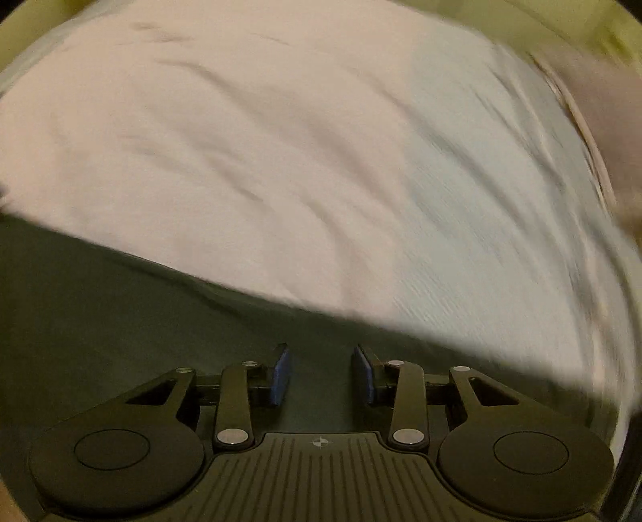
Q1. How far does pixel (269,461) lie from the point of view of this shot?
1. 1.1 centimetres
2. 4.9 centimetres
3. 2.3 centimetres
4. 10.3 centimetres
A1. 2. 4.9 centimetres

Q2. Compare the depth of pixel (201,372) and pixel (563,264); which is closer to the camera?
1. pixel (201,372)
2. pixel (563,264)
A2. 1. pixel (201,372)

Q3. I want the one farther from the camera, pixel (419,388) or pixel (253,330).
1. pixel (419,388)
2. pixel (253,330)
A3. 2. pixel (253,330)

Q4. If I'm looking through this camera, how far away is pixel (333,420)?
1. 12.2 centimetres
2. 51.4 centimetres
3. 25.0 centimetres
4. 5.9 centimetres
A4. 1. 12.2 centimetres

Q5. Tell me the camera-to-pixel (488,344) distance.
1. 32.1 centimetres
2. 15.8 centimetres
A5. 2. 15.8 centimetres

